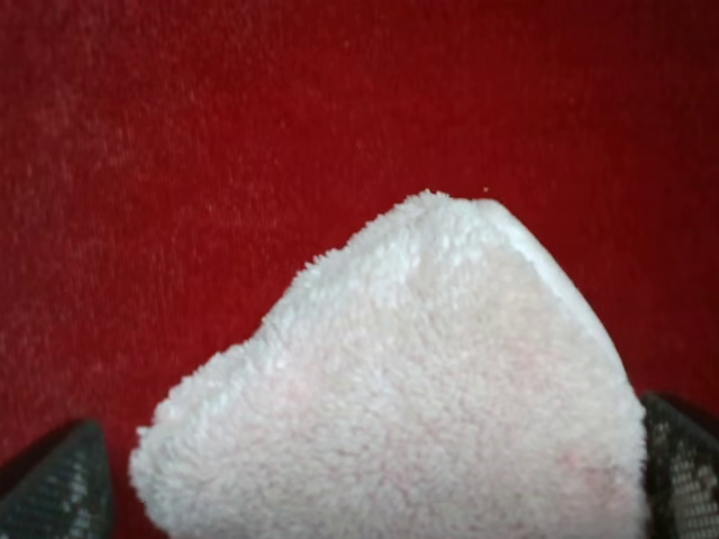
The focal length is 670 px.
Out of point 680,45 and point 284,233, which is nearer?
point 284,233

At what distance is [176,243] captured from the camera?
0.154 metres

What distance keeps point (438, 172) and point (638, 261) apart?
0.062 metres

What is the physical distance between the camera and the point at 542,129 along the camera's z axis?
0.175 m

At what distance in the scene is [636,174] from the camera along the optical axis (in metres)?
0.183

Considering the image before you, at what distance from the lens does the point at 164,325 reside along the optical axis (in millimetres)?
155

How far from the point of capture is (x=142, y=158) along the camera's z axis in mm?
151

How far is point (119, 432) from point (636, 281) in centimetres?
13.7

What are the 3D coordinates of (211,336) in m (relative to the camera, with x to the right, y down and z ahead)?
(-0.034, 0.015, 0.158)

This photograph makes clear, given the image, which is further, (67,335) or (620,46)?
(620,46)

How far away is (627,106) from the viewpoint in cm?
18.0

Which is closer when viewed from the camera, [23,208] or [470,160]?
[23,208]

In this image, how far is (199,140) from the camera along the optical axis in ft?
0.503

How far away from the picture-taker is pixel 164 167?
152mm

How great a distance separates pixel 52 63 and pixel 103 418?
78 millimetres

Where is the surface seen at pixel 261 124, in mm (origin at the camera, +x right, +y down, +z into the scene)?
(-22, -34, 156)

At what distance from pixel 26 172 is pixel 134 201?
0.88 inches

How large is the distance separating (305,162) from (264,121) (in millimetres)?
13

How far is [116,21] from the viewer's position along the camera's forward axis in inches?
5.80

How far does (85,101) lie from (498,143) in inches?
3.84

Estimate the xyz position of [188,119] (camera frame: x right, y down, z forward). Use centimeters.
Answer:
(-3.8, -3.4, 15.2)
